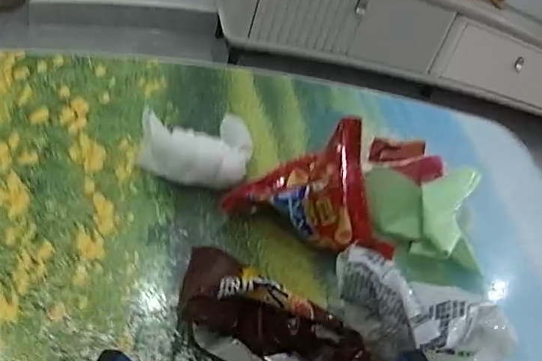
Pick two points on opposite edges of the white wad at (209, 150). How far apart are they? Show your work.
Real size ≈ 6.3 cm
Endpoints: (141, 142), (251, 155)
Apparent size = √((251 − 141)² + (155 − 142)²) = 111 px
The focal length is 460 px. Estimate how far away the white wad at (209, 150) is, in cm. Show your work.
Distance = focal length × real size / apparent size = 460 × 6.3 / 111 = 26.1 cm
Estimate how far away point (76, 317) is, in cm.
19.4
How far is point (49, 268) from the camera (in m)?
0.207
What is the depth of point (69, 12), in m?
1.261
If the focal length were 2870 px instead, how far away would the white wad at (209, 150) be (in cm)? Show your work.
Distance = focal length × real size / apparent size = 2870 × 6.3 / 111 = 162.9 cm
